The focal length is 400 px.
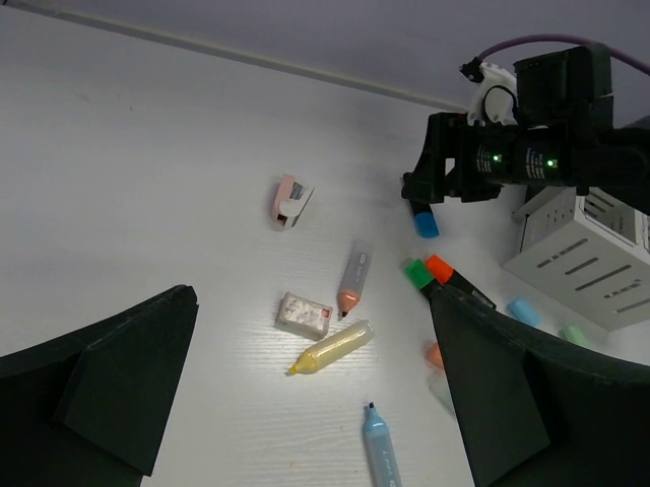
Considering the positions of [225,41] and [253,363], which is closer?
[253,363]

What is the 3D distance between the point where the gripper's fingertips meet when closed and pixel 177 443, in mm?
264

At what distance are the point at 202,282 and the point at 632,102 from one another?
2.850 feet

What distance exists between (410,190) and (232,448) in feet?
1.152

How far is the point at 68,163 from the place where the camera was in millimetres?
420

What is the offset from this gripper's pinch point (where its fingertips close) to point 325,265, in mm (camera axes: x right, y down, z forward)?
(3, 2, 313)

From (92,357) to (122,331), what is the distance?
0.013 metres

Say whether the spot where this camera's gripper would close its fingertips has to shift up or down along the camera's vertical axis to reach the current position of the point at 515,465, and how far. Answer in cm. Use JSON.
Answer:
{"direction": "down", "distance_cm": 3.1}

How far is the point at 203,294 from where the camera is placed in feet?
1.312

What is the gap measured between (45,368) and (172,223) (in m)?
0.373

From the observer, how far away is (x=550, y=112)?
339 mm

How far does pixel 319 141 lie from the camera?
55.5cm

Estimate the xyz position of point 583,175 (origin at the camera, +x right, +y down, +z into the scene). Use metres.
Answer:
(0.214, -0.062, 0.329)

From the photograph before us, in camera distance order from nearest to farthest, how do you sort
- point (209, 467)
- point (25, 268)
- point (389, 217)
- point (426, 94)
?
point (209, 467)
point (25, 268)
point (389, 217)
point (426, 94)

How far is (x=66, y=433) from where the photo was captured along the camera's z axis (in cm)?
7.9

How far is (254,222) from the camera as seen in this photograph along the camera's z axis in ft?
1.505

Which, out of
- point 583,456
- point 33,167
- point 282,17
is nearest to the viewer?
point 583,456

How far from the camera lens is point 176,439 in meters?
0.333

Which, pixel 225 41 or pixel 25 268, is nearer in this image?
pixel 25 268

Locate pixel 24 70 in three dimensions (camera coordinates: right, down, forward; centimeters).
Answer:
(-35.2, -20.8, 45.7)

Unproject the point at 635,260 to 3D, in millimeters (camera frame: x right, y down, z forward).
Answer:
(357, 13, 456)

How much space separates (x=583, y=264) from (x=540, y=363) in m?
0.499

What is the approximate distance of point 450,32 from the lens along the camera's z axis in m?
0.623

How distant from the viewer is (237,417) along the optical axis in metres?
0.357

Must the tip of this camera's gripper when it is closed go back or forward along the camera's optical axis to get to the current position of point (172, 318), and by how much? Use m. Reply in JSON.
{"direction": "back", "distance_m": 0.020}

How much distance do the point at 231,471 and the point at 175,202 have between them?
276mm
